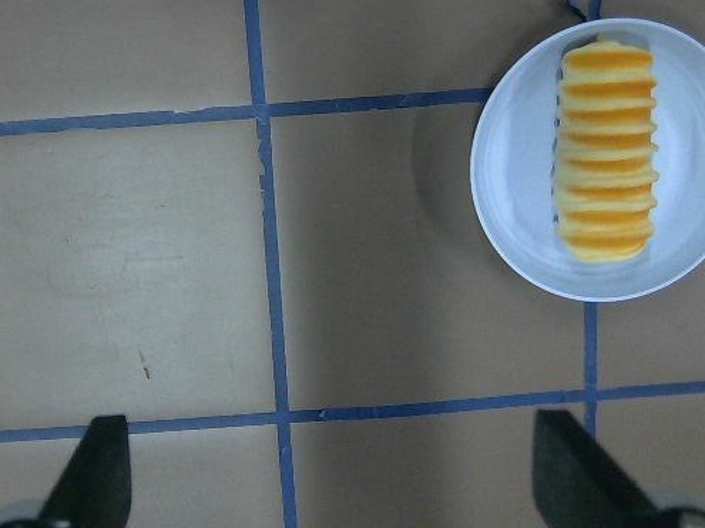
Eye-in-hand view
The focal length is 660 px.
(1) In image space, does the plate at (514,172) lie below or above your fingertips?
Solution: In the frame, the plate at (514,172) is above the fingertips.
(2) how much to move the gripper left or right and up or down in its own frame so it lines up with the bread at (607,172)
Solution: Shift 20.9 centimeters right and 3.6 centimeters up.
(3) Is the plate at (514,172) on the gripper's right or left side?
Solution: Right, that's it.
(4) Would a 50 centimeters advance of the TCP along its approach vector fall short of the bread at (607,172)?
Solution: No
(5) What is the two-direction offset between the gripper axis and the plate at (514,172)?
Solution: It's 16.1 centimeters right and 3.2 centimeters up.
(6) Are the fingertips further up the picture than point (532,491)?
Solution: Yes.
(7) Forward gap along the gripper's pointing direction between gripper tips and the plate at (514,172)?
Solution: 33.4 centimeters forward.
